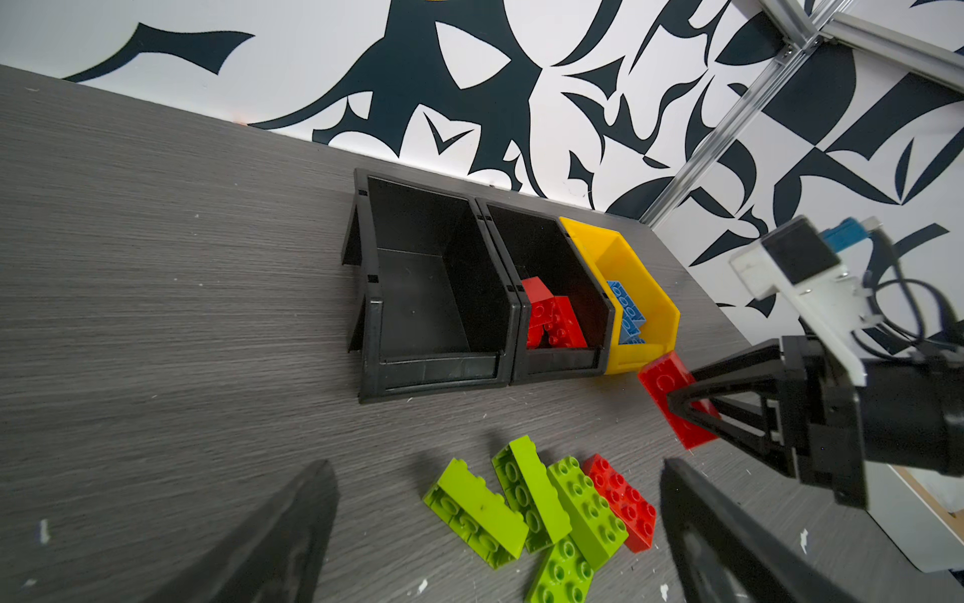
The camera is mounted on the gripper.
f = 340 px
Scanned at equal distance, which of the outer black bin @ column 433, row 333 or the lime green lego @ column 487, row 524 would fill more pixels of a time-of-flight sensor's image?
The outer black bin
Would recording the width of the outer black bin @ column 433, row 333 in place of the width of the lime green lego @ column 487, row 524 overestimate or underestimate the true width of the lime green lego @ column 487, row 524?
Overestimate
